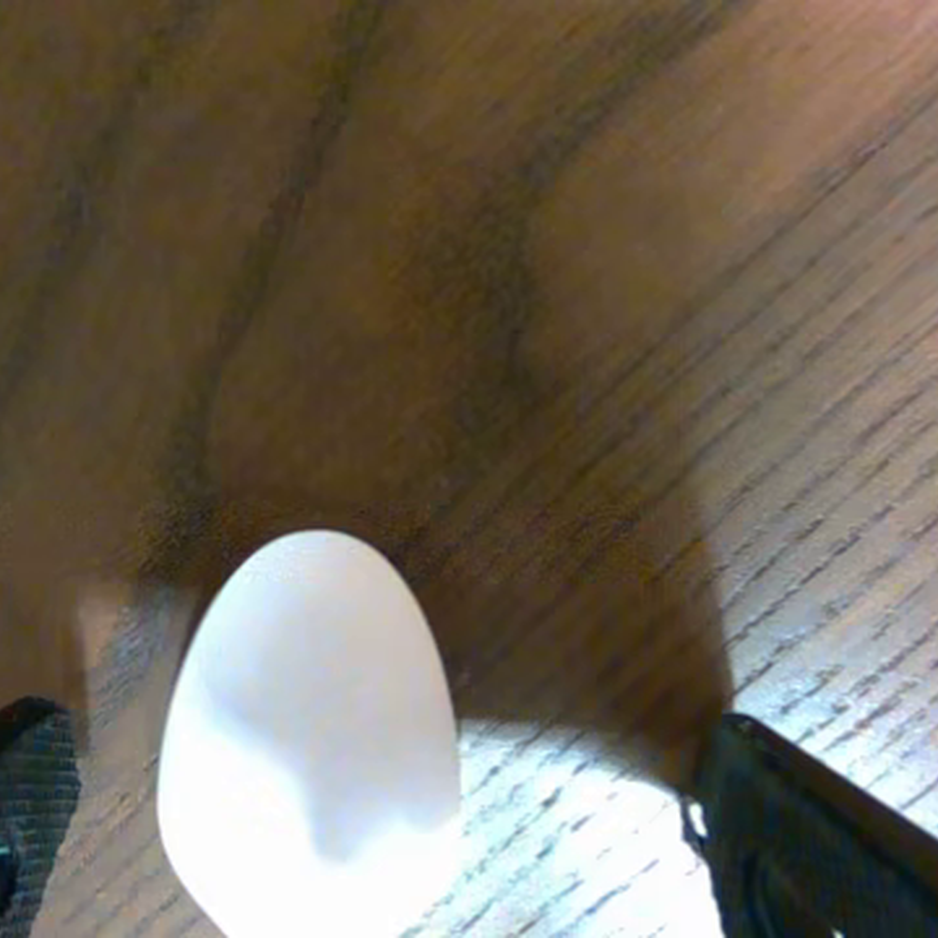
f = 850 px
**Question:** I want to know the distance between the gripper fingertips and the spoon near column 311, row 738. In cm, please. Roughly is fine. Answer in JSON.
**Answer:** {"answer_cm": 1}

